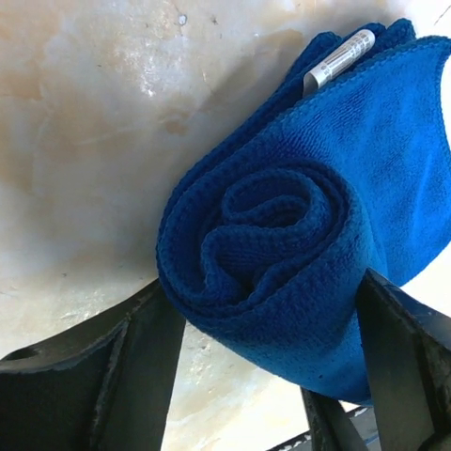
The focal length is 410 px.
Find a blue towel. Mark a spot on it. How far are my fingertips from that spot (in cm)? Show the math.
Where the fingertips would meet: at (269, 278), depth ≈ 14.9 cm
Blue towel: at (322, 197), depth ≈ 12.0 cm
Ahead = object depth − fingertip depth = 12.0 − 14.9 = -2.9 cm
Right of the fingertips ≈ 1.6 cm
Down from the fingertips ≈ -2.8 cm
Total distance = √(ahead² + right² + down²) = √((-2.9)² + 1.6² + (-2.8)²) = 4.3 cm
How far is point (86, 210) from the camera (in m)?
0.117
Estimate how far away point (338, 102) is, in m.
0.132
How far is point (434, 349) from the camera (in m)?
0.079
